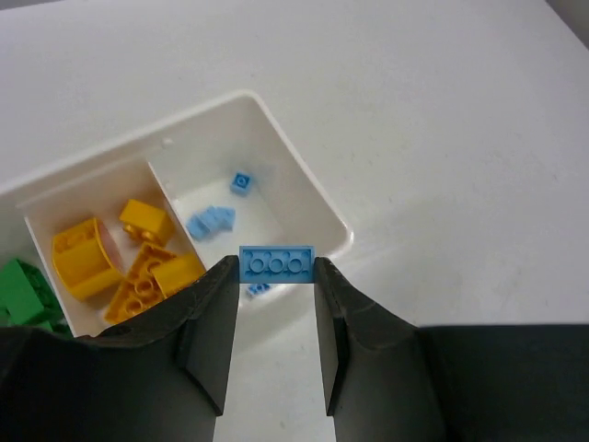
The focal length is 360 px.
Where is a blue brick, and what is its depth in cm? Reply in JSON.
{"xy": [271, 264], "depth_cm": 15.1}
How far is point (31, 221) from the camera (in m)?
0.235
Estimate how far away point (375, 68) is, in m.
0.409
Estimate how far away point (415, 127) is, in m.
0.385
